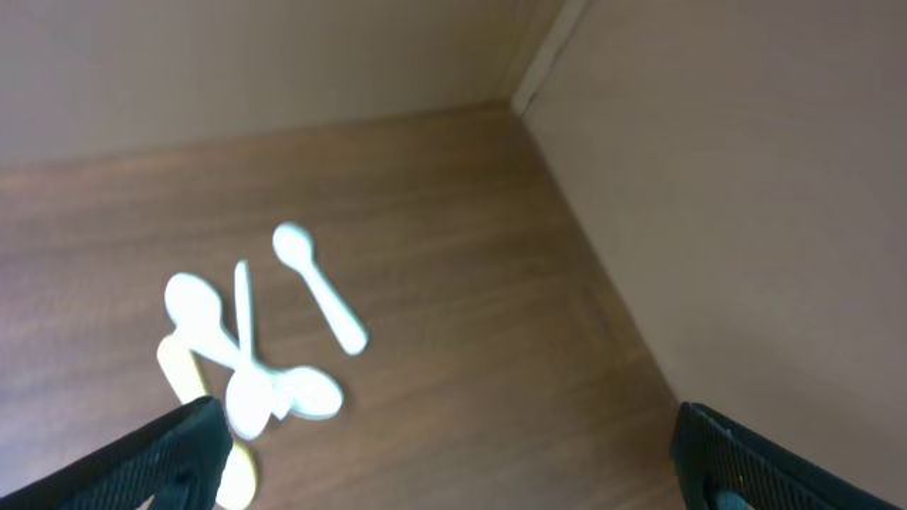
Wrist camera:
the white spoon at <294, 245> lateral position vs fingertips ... left 6.4 inches
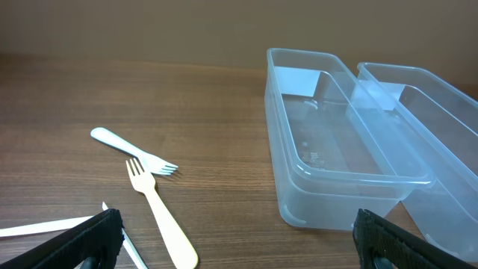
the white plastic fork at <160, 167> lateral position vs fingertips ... left 4.1 inches
